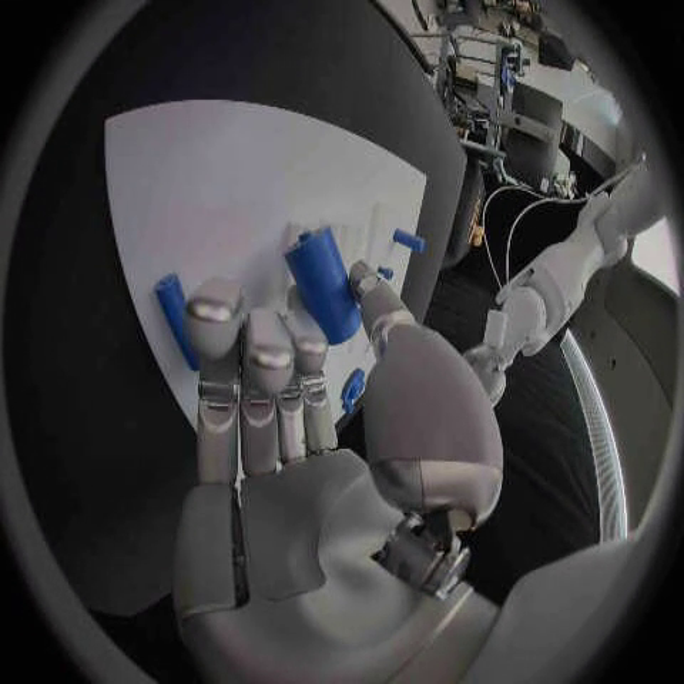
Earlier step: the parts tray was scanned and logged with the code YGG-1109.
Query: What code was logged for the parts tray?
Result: The parts tray was logged with the code YGG-1109.
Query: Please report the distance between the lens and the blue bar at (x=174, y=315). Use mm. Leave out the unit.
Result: 81
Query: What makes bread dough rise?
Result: Yeast
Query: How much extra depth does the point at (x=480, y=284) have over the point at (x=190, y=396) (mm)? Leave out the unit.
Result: 2207
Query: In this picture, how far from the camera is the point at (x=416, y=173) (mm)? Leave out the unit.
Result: 231
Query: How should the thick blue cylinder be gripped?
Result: Around its sides, gently but firmly
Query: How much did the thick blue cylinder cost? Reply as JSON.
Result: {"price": null, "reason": "can't tell from the photo"}
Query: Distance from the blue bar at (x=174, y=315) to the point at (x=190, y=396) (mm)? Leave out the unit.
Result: 65
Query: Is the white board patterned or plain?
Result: The white board's surface looks mostly plain.
